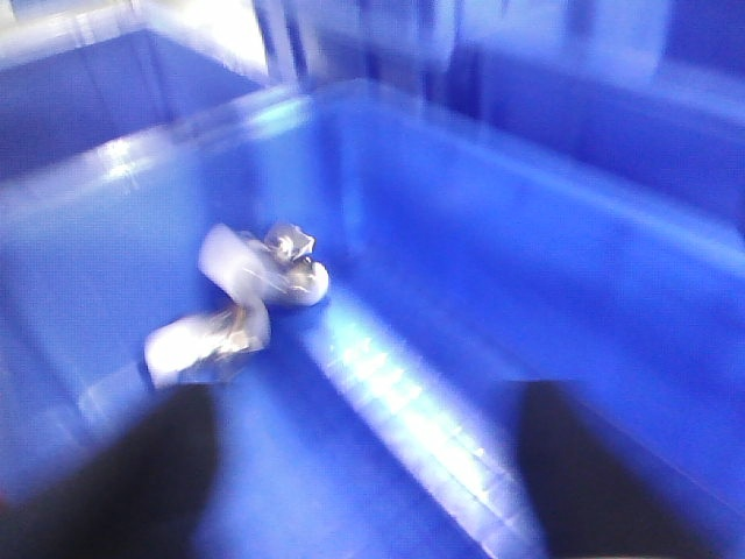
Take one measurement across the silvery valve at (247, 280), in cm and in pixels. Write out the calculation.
Actual size ≈ 15.6 cm
Edges: (148, 364), (303, 233)
Size in the image = √((303 - 148)² + (364 - 233)²) = 203 px
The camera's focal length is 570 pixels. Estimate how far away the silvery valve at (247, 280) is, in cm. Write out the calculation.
Distance from the camera = focal length · actual size / size in the image = 570 · 15.6 / 203 = 43.8 cm
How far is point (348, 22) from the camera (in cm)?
61.4
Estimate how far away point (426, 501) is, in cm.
35.6
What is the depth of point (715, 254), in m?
0.273
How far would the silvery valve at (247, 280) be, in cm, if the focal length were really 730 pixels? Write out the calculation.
Distance from the camera = focal length · actual size / size in the image = 730 · 15.6 / 203 = 56.1 cm
